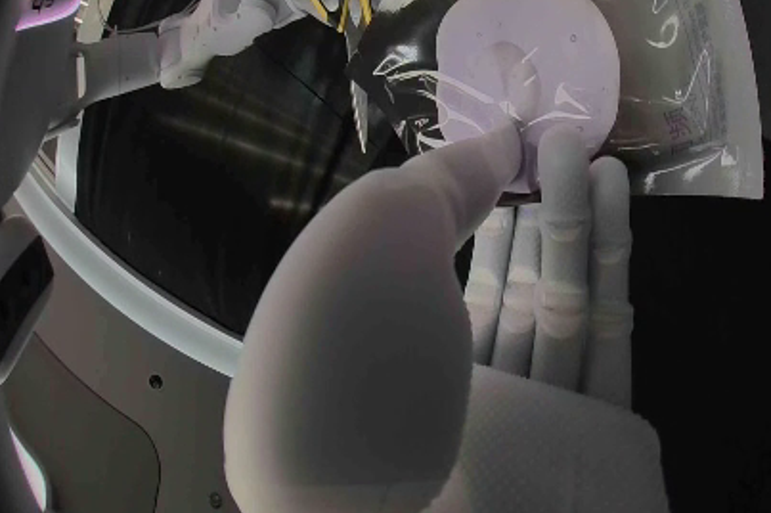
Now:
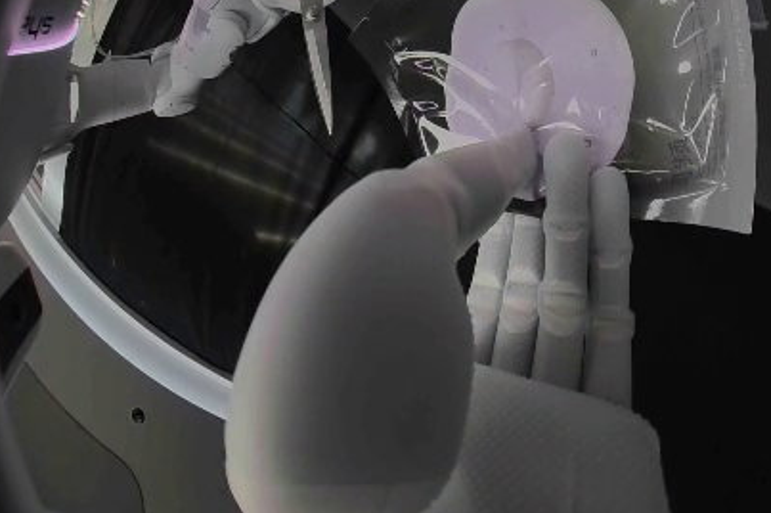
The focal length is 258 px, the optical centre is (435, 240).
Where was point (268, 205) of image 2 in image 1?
[279, 171]
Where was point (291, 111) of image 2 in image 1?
[301, 75]
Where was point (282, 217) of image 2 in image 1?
[292, 183]
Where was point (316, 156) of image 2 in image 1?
[325, 119]
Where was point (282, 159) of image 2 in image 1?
[291, 125]
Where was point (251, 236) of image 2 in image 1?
[265, 203]
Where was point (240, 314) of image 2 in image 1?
[253, 281]
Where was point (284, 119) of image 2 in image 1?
[293, 83]
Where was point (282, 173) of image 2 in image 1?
[291, 138]
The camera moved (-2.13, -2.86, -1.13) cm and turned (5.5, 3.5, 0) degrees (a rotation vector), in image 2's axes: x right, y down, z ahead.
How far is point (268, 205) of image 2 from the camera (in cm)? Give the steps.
Same point in image 1: (279, 171)
Lens distortion: too large to triangulate
Estimated depth ≈ 102.3 cm
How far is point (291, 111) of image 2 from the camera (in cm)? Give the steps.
Same point in image 1: (301, 75)
Lens distortion: too large to triangulate
Estimated depth ≈ 91.8 cm
